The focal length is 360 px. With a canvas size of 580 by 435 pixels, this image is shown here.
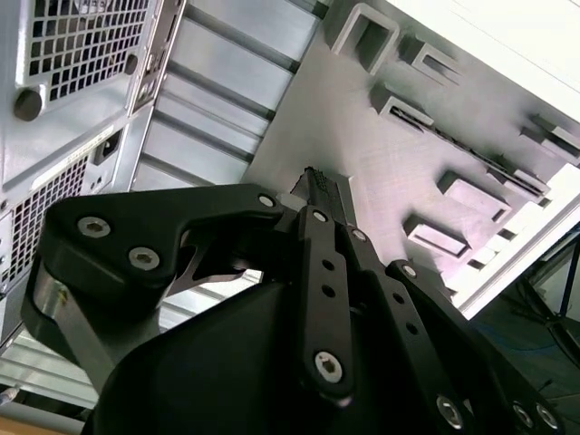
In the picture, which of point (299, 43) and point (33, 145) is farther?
point (299, 43)

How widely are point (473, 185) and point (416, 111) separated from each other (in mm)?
85

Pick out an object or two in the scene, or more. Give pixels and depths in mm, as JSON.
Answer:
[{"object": "grey fixture", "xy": [381, 173], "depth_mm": 287}, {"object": "slatted metal bench", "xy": [218, 91], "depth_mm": 266}]

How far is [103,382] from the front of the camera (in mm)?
68

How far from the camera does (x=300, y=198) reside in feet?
0.477

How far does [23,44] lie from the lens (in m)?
0.105

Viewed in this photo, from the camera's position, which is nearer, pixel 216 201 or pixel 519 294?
pixel 216 201

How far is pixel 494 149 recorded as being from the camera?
0.897 feet

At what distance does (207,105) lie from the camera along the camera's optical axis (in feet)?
0.892

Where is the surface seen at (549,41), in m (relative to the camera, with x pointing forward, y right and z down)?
(0.237, 0.174, -0.116)

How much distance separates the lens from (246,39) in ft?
0.808

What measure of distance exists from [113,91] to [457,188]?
0.244 m

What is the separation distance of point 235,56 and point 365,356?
0.753 ft

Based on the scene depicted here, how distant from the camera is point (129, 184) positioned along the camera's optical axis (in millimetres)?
301

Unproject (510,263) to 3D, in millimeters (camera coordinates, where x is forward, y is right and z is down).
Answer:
(340, 212, 47)

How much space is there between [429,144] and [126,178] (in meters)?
0.244

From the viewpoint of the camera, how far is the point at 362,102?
10.20 inches
